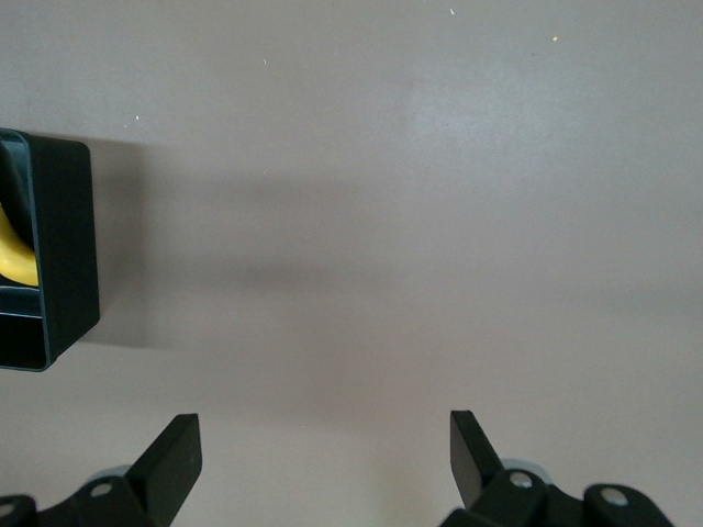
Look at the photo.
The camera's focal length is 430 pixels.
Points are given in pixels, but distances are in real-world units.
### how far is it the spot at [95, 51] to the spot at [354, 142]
11.6 in.

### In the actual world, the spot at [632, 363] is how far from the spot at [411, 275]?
11.8 in.

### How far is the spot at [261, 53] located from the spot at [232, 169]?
5.0 in.

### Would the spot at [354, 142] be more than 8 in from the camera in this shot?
Yes.

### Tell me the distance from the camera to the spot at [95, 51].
17.7 in.

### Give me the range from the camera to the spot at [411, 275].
19.8 in.

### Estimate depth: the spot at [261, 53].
17.5 in.

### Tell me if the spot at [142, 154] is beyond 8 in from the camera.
Yes.

